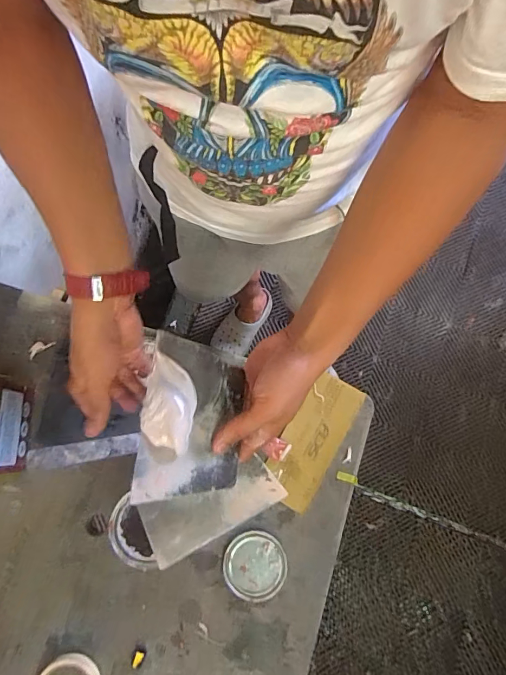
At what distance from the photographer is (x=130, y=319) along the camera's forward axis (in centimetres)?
44.1

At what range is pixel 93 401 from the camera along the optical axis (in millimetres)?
425

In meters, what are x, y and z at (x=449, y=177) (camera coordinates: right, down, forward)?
(0.150, -0.122, 0.316)

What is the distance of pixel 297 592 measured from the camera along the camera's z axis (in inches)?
26.01

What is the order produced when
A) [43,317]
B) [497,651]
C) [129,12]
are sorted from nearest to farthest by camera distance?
1. [129,12]
2. [43,317]
3. [497,651]

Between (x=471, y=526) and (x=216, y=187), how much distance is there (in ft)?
4.42

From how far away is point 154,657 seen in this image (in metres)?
0.64

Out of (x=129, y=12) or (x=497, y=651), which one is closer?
(x=129, y=12)

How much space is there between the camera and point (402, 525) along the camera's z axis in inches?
50.39

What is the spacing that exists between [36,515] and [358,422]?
55.9cm

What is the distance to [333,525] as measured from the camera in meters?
0.68

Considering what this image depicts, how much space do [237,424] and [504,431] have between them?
4.330 feet

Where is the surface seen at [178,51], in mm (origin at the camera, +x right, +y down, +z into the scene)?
(-45, -172, 249)

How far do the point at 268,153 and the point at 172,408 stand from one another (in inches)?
9.08

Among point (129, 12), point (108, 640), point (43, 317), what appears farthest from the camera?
point (43, 317)

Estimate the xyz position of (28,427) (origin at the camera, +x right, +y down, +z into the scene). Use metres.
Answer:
(-0.379, 0.152, 0.701)

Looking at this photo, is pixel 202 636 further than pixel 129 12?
Yes

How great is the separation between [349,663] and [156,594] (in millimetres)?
863

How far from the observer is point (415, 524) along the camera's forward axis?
1282 mm

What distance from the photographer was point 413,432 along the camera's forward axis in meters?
1.36

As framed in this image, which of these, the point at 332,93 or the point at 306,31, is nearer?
the point at 306,31

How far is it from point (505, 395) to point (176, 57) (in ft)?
4.87

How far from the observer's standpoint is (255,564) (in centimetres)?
66.1
